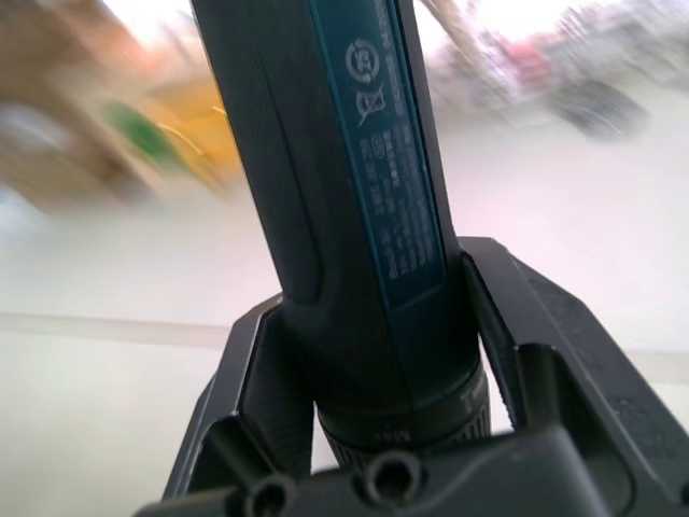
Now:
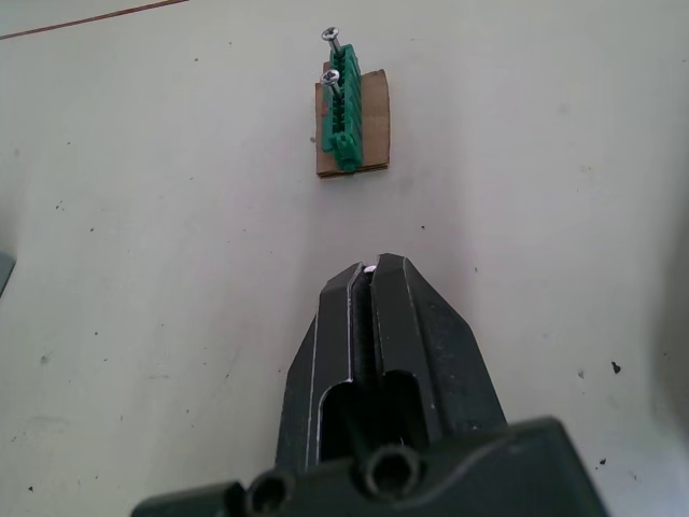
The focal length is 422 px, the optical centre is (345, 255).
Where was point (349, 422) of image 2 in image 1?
on the gripper
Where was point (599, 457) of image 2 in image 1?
out of view
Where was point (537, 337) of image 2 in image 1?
out of view
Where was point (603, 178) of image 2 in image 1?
out of view
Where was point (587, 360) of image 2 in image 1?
out of view
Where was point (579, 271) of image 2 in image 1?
out of view
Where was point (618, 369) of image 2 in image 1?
out of view
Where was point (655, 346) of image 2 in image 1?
out of view
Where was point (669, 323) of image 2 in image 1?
out of view
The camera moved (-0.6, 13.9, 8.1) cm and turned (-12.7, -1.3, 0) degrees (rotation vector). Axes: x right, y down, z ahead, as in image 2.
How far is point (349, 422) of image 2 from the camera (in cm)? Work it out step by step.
Same point in image 1: it moves with the camera, so can't triangulate
Depth by eye ≈ 6.5 cm
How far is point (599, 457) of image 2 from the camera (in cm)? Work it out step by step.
Same point in image 1: out of view, so can't triangulate
Depth by eye ≈ 8.7 cm
